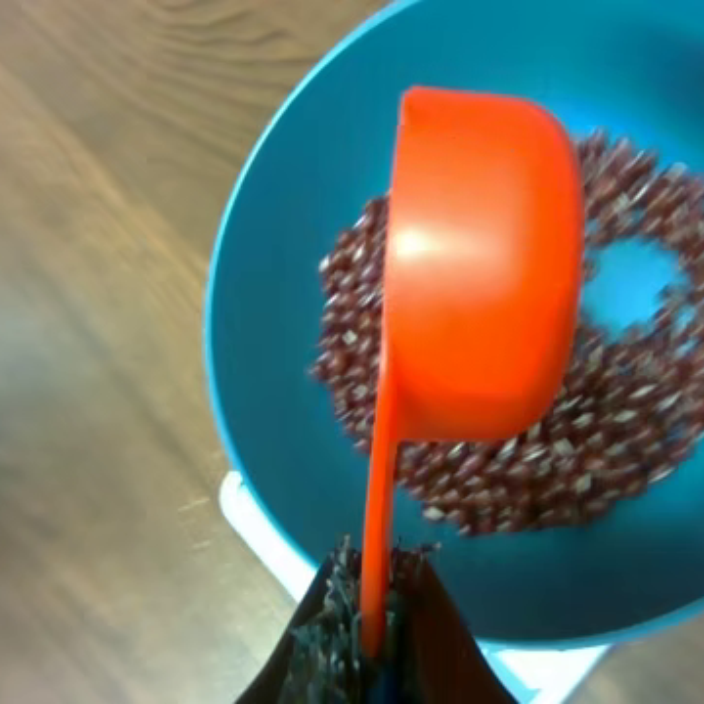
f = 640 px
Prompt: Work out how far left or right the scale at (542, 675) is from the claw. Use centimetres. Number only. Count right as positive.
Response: +4.9

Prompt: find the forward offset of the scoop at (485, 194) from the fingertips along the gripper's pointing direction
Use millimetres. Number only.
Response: 24

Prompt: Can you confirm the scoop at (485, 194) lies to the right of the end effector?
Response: yes

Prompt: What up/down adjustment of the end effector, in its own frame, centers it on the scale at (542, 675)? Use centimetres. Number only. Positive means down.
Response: +11.2

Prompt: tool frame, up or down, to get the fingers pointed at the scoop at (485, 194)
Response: up

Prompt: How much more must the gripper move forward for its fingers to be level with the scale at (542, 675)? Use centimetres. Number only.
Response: 7.2

